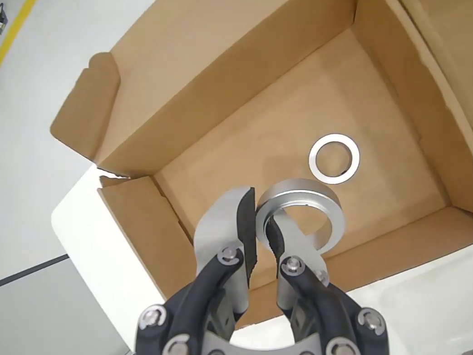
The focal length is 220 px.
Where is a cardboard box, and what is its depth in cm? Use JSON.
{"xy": [219, 92], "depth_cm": 21.6}
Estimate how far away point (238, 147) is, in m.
0.26
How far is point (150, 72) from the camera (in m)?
0.27
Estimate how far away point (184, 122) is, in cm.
23.4
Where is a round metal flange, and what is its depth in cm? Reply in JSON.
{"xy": [350, 145], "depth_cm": 21.2}
